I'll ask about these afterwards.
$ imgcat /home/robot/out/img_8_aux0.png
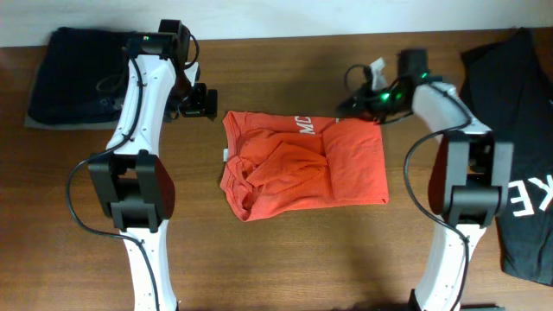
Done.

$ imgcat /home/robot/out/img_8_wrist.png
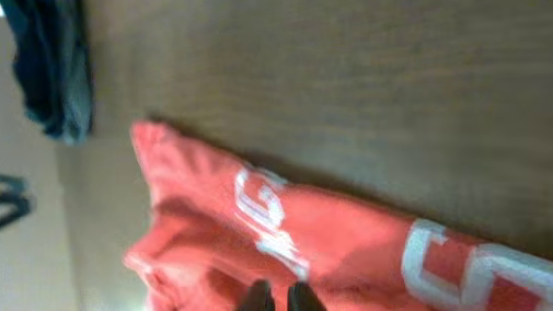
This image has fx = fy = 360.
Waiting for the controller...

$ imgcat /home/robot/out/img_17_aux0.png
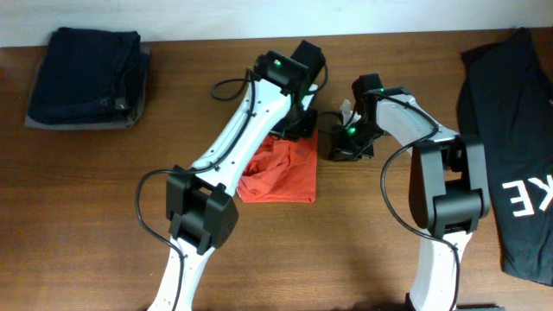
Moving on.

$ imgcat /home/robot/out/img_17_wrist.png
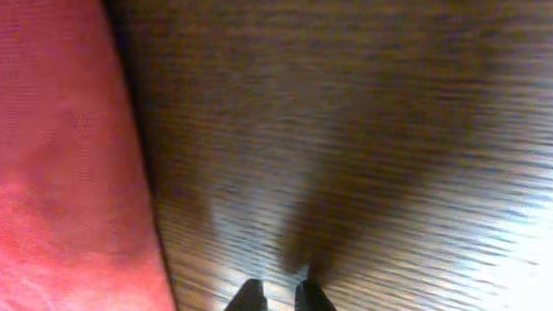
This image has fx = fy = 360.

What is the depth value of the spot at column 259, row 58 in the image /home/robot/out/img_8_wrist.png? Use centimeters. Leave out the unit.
19.6
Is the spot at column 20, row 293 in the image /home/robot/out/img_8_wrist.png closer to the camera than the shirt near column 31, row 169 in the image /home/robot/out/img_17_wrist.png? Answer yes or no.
no
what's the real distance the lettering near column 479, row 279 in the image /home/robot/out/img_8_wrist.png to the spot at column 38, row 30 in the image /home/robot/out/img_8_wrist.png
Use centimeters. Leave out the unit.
55.7
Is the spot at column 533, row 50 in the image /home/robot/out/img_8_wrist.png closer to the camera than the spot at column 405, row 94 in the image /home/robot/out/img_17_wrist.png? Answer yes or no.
no
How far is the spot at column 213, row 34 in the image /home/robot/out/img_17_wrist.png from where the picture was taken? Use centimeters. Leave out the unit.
7.2
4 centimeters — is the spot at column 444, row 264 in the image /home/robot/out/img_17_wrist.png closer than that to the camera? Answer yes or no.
no
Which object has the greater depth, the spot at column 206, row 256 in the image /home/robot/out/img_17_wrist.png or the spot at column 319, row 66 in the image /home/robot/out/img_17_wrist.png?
spot at column 206, row 256 in the image /home/robot/out/img_17_wrist.png
